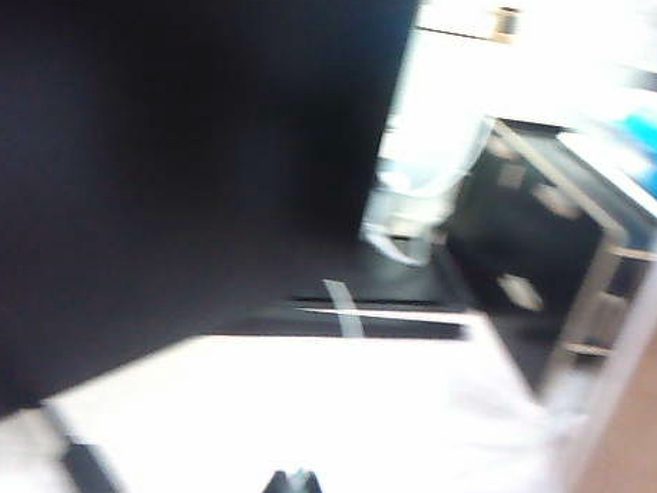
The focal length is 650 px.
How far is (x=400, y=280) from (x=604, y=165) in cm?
16.4

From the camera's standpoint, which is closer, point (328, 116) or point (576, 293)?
point (328, 116)

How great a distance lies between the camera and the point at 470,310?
46.4cm

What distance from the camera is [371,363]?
0.40 m

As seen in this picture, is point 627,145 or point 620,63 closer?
point 627,145

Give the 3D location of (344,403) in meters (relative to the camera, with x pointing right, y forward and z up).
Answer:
(0.009, 0.360, -0.086)

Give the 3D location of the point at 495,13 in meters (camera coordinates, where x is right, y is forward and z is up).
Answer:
(0.120, 0.458, 0.167)

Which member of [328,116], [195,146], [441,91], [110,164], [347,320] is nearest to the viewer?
[110,164]

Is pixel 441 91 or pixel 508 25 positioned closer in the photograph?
pixel 508 25

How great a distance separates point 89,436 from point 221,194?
133 millimetres

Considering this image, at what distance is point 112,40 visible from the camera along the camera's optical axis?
0.20m

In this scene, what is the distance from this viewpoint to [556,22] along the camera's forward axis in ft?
1.51

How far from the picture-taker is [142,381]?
348mm

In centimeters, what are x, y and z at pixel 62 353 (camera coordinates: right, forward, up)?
(-10.3, 26.0, -4.1)

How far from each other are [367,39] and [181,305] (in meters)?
0.15

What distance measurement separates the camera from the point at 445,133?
52.6 cm

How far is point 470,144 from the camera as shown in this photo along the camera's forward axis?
491mm

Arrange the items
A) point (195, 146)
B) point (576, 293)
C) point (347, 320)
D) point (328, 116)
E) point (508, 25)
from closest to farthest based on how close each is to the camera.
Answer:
point (195, 146), point (328, 116), point (576, 293), point (347, 320), point (508, 25)

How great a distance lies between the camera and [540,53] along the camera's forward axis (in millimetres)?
477

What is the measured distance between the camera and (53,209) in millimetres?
222

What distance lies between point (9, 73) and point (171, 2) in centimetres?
5.4

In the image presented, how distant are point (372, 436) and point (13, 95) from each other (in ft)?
0.78

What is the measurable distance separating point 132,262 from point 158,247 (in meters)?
0.01
